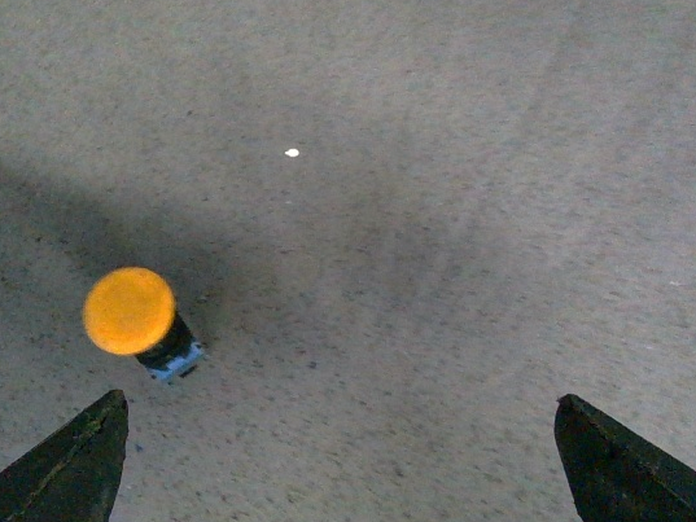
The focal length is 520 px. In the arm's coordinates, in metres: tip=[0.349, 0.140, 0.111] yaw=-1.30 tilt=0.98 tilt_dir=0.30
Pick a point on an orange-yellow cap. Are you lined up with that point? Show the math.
Orange-yellow cap: pixel (131, 305)
Where the gripper would land, going straight down: (326, 488)
Offset right in the image ≈ -0.081 m
Offset up in the image ≈ 0.063 m
Image right, in the arm's axes = (cos(yaw), sin(yaw)) = (cos(-1.30), sin(-1.30)) = (0.267, -0.964)
Image up, in the arm's axes = (-sin(yaw), cos(yaw)) = (0.964, 0.267)
Move = offset right × image right + offset up × image up = -0.081 × (0.267, -0.964) + 0.063 × (0.964, 0.267) = (0.039, 0.095) m
Target = tip + move = (0.349, 0.140) + (0.039, 0.095) = (0.388, 0.235) m
Length of the move = √(0.039² + 0.095²) = 0.103 m
Lined up (within 0.02 m)? 0.103 ≥ 0.02, so no
